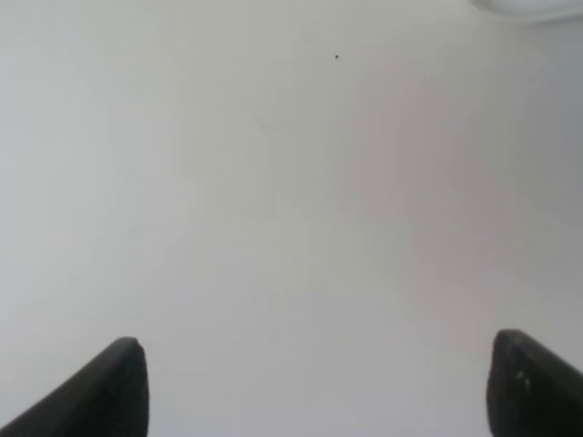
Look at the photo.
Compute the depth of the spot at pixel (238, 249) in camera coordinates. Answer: about 250 millimetres
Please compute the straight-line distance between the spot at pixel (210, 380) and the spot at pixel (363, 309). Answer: about 80 millimetres
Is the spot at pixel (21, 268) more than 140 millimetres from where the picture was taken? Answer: yes
